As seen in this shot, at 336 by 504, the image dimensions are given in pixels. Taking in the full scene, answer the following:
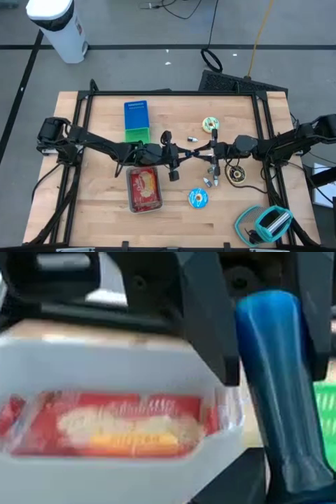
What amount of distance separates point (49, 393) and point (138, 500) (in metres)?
0.14

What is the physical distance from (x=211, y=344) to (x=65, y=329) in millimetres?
560

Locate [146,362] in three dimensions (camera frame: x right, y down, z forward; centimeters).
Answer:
(-1.7, -1.3, 40.2)

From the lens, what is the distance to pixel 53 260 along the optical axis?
0.609 ft

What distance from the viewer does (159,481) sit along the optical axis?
29.7 centimetres

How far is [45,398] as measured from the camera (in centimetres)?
39.7

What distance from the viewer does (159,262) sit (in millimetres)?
159

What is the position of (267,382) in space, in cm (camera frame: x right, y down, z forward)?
(2.5, 0.1, 10.5)

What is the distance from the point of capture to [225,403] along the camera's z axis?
35.5 centimetres

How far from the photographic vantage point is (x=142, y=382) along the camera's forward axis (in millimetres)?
407

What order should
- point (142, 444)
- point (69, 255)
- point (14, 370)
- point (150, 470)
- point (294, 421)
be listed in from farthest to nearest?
point (14, 370), point (142, 444), point (150, 470), point (69, 255), point (294, 421)

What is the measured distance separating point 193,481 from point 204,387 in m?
0.12

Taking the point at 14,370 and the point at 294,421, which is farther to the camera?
the point at 14,370

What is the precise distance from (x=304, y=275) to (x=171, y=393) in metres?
0.29

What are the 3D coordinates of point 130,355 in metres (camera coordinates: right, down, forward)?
(-0.031, -0.020, 0.399)

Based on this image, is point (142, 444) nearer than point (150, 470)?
No

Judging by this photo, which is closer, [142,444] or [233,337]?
[233,337]

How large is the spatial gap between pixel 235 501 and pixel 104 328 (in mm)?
608

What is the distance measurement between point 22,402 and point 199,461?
177 mm

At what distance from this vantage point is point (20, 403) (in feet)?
1.28

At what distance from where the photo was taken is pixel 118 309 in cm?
70.2

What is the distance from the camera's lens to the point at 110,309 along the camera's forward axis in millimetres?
700

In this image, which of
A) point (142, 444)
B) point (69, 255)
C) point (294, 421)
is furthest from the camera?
point (142, 444)
